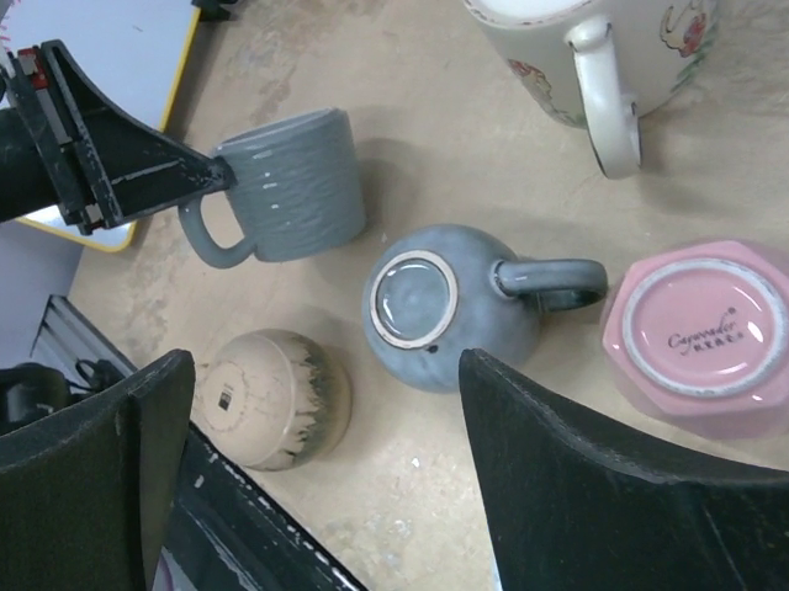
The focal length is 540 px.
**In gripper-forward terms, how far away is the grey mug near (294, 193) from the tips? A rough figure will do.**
approx. 190 millimeters

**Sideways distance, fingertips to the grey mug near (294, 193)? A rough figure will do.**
23 millimeters to the left

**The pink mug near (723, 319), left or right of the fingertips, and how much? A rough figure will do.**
131 millimeters to the right

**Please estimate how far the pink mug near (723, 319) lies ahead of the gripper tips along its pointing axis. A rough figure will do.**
approx. 24 millimeters

